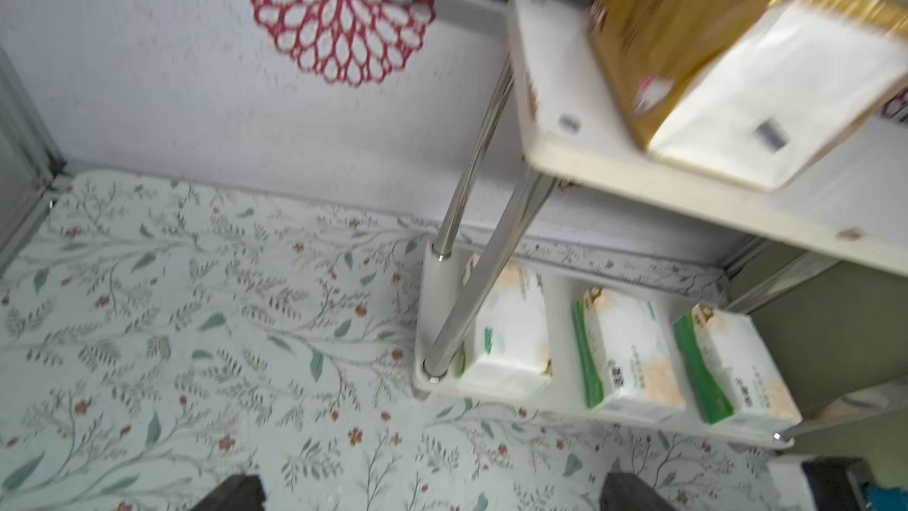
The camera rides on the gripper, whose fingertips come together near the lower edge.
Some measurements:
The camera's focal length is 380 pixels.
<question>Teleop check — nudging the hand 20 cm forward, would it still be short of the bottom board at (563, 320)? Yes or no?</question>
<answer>Yes.</answer>
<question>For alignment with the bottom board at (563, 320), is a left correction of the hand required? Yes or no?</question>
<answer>No.</answer>
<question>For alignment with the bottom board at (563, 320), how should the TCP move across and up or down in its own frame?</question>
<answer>15.9 cm right / 18.0 cm down.</answer>
